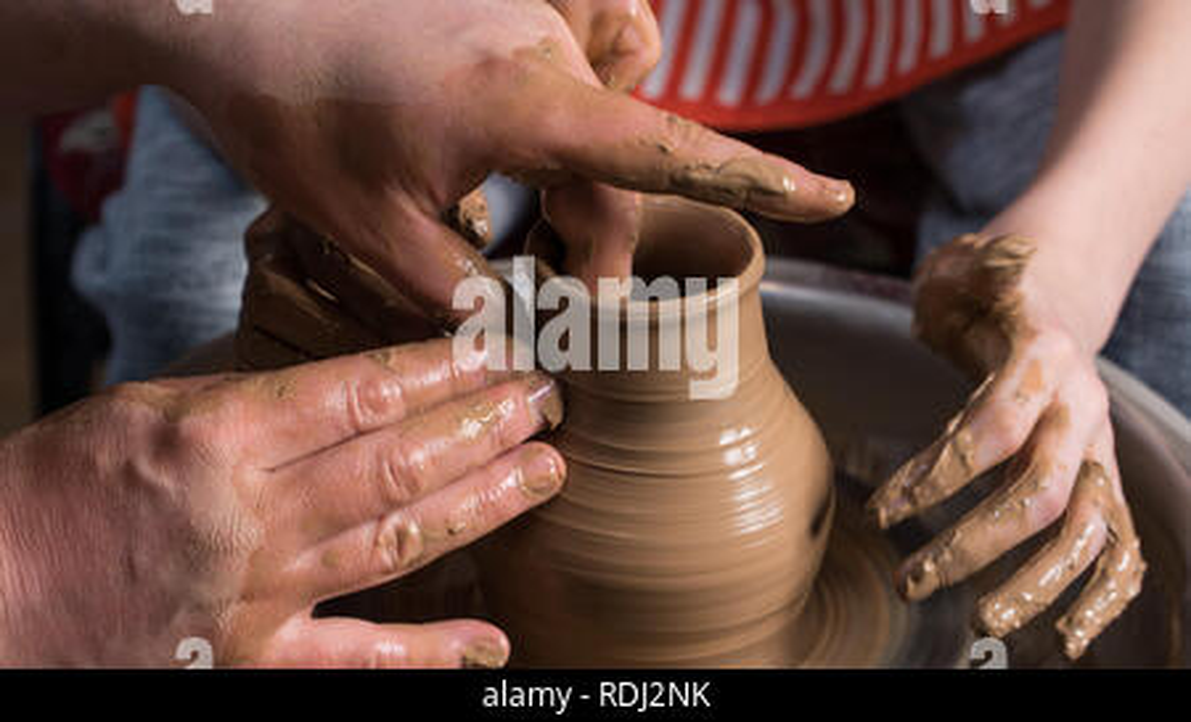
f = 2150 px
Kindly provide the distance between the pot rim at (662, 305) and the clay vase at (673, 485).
Approximately 6.0 centimetres
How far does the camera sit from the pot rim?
Approximately 61.7 centimetres
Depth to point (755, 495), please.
Approximately 64.9 centimetres
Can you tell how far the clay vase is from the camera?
Approximately 64.6 centimetres
